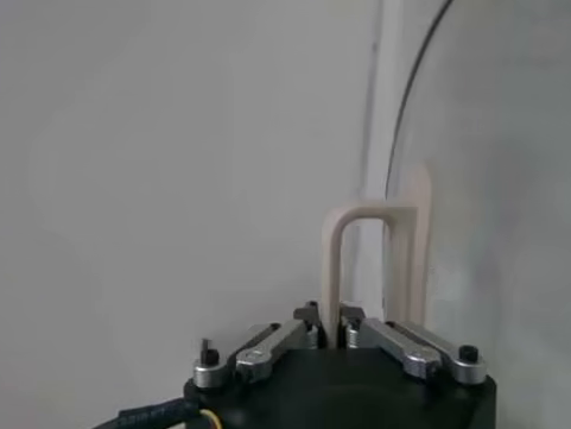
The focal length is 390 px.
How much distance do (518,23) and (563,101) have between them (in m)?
0.058

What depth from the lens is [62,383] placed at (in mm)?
621

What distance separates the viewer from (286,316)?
589mm

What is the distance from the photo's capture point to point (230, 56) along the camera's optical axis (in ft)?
1.572

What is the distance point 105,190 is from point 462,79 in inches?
17.73

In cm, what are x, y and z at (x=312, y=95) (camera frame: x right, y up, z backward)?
(3.5, 14.8, -49.3)

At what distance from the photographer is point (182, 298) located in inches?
22.67

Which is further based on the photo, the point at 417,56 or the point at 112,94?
the point at 112,94

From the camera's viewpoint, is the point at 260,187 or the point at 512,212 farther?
the point at 260,187

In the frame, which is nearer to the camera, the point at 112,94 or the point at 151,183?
the point at 112,94

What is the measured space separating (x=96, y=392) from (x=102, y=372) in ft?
0.138

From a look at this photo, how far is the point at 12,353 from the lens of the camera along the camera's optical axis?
602mm

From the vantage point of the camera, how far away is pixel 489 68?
0.728 ft

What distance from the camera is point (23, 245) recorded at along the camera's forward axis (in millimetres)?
548

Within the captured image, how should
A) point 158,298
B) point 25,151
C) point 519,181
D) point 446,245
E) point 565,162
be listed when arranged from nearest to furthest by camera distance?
point 565,162 → point 519,181 → point 446,245 → point 25,151 → point 158,298

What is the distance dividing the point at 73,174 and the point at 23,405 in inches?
15.83

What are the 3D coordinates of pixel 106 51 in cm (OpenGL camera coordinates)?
(-21.2, 19.3, -47.6)

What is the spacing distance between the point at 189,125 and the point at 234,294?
0.244 m

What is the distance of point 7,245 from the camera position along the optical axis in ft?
1.796

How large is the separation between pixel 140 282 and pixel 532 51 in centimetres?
53.2

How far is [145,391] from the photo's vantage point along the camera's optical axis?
2.055 ft

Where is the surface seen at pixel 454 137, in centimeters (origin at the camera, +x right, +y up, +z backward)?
(11.5, 5.2, -26.2)

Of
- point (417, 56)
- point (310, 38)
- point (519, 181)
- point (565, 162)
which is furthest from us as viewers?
point (310, 38)
